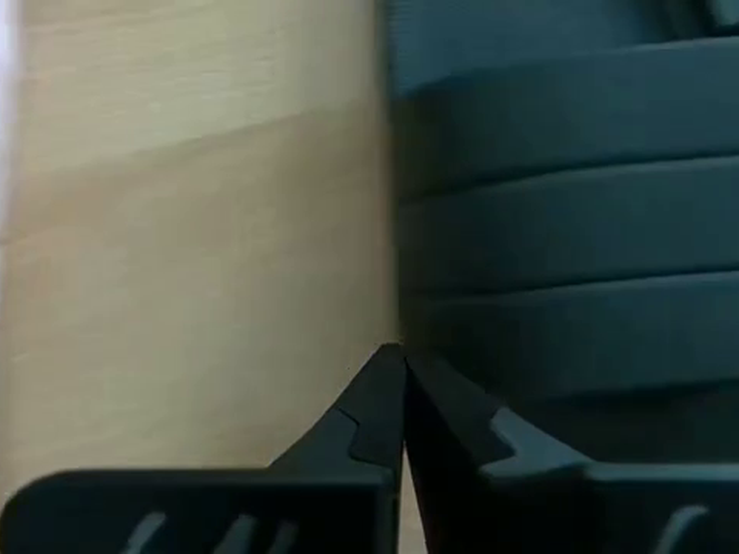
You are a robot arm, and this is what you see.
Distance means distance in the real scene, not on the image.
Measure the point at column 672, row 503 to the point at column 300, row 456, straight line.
Best guess: 0.039 m.
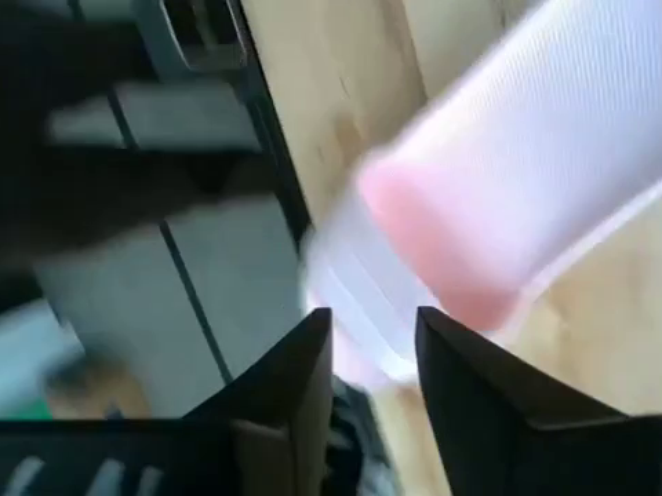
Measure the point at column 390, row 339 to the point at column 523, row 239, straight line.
Best guess: 0.078 m.
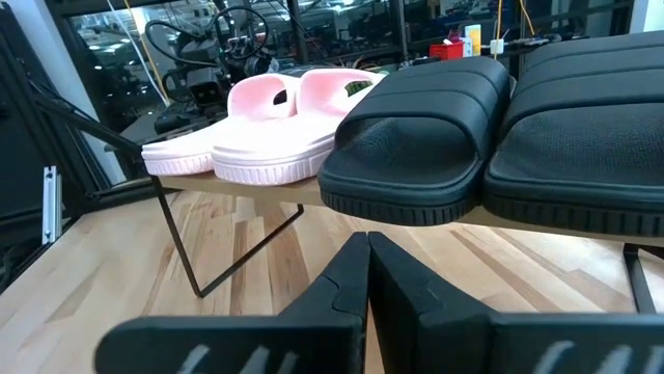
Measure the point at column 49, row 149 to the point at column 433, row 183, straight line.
Best guess: 0.769 m.
